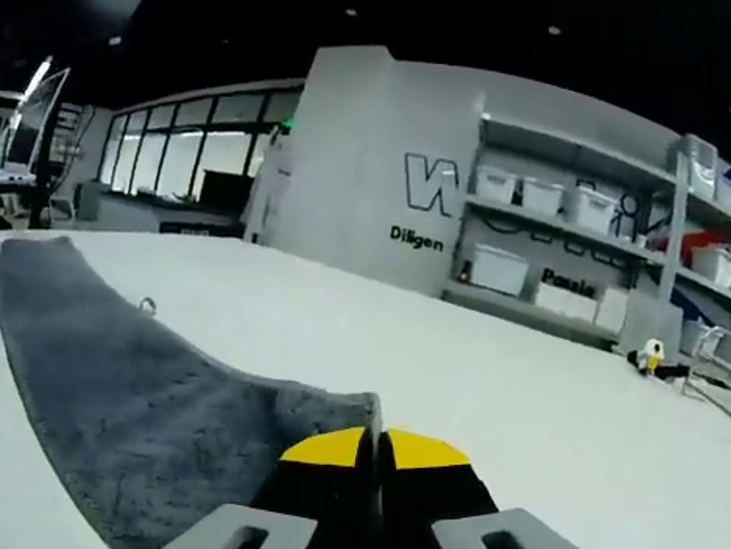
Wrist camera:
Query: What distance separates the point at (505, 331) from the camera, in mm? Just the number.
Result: 747
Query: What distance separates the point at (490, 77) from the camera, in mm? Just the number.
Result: 2369
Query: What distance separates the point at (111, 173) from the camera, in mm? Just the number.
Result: 4979
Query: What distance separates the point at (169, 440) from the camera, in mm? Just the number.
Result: 153
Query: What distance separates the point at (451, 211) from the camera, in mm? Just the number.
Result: 2576
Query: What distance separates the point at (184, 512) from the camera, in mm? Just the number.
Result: 109
